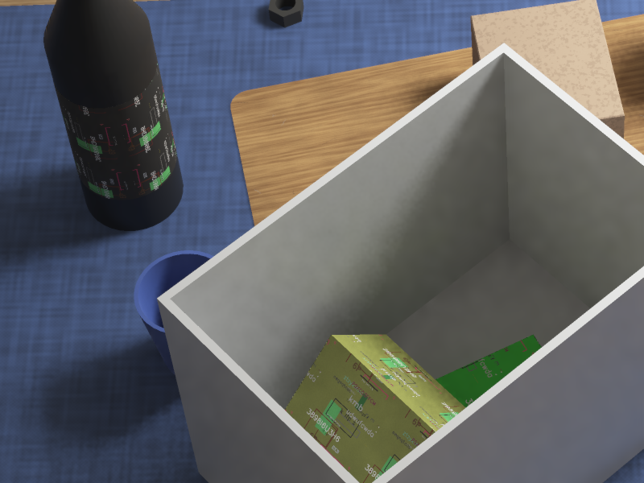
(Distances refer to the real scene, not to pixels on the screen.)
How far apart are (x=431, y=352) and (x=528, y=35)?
26.0 centimetres

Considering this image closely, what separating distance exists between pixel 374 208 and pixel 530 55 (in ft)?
0.806

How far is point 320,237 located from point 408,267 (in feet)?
0.421

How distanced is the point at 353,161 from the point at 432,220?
0.456 ft

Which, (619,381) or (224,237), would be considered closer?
(619,381)

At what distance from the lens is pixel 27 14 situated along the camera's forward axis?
79.15 inches

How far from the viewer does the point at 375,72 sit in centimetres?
194.5

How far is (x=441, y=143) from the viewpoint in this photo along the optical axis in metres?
1.682

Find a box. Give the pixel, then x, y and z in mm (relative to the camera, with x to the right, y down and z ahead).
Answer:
[369, 403], at (32, 109, 1659)

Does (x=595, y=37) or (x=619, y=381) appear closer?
(x=619, y=381)

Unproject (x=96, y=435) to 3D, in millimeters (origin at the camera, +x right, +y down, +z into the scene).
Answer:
(-162, 139, 1774)

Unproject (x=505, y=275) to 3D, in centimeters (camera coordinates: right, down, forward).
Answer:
(13.5, 2.5, 182.1)

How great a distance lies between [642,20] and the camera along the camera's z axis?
195.4 cm

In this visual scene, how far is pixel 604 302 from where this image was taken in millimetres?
1541

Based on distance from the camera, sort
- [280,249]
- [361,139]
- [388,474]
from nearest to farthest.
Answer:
[388,474] < [280,249] < [361,139]

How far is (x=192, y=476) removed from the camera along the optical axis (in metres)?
1.748

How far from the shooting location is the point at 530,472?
1619 millimetres

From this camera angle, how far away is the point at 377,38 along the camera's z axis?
6.452 ft
